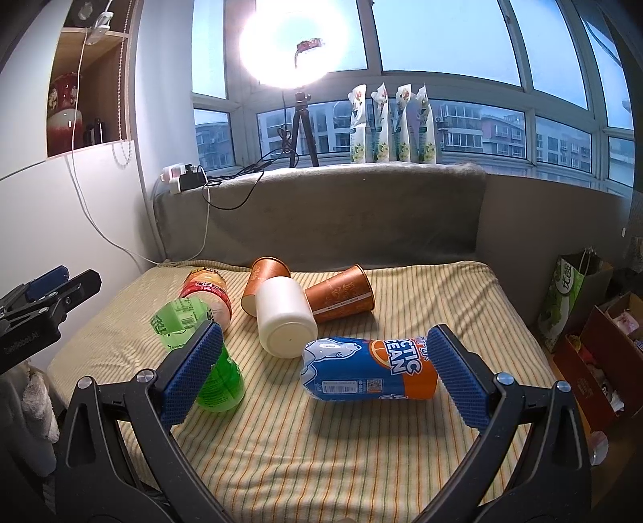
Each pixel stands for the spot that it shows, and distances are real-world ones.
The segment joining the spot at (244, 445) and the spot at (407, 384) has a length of 16.2 centimeters.
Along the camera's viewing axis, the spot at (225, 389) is 20.2 centimeters out.
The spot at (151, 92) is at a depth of 51.7 centimeters.
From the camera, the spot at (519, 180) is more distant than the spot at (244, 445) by 22.0 centimeters.
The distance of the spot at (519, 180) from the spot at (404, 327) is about 41.3 centimeters.
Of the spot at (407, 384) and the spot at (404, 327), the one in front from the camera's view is the spot at (407, 384).
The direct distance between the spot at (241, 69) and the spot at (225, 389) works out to 140.1 centimeters.
